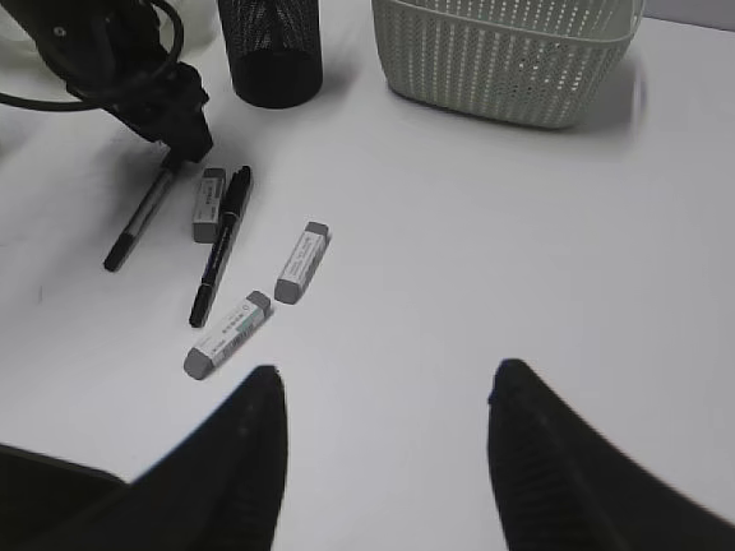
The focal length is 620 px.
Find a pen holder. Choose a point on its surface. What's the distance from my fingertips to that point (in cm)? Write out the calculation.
Where the fingertips would meet: pixel (392, 414), depth ≈ 12.1 cm
Pen holder: pixel (272, 35), depth ≈ 45.3 cm
Forward = object depth - fingertip depth = 45.3 - 12.1 = 33.2 cm
Right of the fingertips ≈ -8.9 cm
Down from the fingertips ≈ -20.4 cm
Distance = sqrt(forward^2 + right^2 + down^2) = sqrt(33.2^2 + (-8.9)^2 + (-20.4)^2) = 40.0 cm
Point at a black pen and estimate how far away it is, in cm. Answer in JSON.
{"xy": [237, 191], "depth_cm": 43.2}
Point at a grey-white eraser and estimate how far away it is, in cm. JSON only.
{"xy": [303, 262], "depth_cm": 39.7}
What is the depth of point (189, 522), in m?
0.070
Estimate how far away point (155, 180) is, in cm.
44.4
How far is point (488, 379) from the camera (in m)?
0.364
